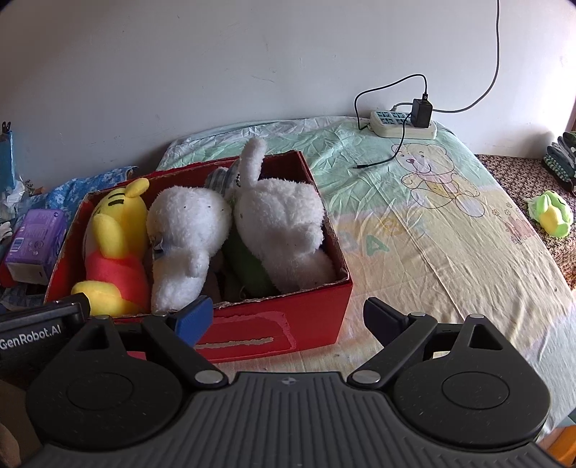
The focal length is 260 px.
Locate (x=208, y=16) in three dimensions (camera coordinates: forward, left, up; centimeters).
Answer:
(42.1, 17.7, 46.8)

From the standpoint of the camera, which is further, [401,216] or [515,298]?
[401,216]

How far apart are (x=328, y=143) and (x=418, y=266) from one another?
337 millimetres

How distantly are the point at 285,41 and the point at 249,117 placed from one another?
0.695 feet

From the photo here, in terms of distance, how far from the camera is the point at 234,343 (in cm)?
22.3

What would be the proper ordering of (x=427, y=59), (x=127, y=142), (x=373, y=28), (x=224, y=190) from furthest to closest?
1. (x=127, y=142)
2. (x=427, y=59)
3. (x=373, y=28)
4. (x=224, y=190)

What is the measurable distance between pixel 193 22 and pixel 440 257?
658mm

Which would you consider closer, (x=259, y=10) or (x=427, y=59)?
(x=259, y=10)

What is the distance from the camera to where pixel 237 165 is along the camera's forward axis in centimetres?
24.3

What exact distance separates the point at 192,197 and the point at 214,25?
49.5 cm

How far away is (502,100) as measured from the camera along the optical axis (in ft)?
1.995

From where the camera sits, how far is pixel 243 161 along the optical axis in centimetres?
22.4

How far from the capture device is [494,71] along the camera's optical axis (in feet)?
1.746

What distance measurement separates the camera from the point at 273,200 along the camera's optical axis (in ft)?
0.675

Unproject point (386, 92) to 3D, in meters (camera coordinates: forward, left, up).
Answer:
(0.605, -0.252, 0.368)

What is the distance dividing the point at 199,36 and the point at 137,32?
0.512 ft

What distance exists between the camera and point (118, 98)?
51.3 centimetres

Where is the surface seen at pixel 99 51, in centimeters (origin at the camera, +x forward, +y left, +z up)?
(40.7, 45.5, 43.5)

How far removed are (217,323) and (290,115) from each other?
57.8 centimetres

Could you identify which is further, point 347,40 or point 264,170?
point 347,40

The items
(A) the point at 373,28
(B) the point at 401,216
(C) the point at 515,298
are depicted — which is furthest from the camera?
(A) the point at 373,28

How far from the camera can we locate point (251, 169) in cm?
21.6

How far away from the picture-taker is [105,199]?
23.2 cm
